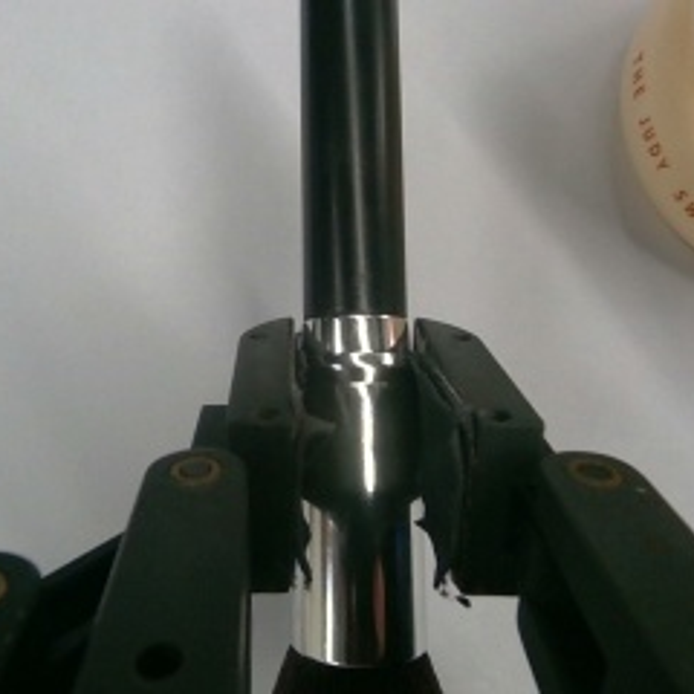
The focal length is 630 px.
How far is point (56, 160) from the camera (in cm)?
18.1
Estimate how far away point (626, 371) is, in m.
0.164
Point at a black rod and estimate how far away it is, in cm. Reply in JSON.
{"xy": [351, 41], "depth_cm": 9.5}
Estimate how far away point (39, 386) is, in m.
0.171
